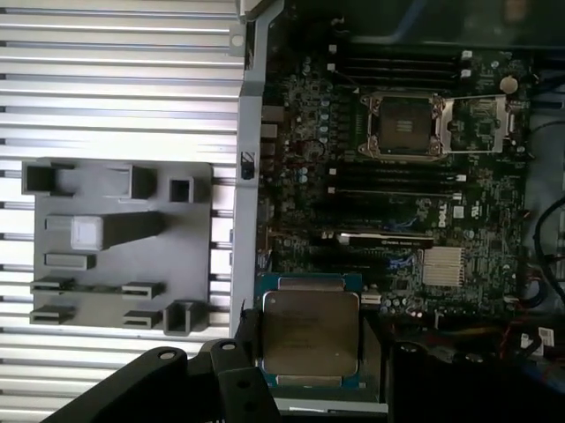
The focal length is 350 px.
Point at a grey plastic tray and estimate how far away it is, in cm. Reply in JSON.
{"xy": [115, 238], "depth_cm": 31.0}
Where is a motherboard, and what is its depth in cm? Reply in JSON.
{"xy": [396, 220], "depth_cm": 40.2}
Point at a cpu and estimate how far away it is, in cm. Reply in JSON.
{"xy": [309, 330], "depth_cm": 15.6}
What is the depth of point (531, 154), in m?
0.410
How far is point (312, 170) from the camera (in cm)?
40.1
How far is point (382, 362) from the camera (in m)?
0.120
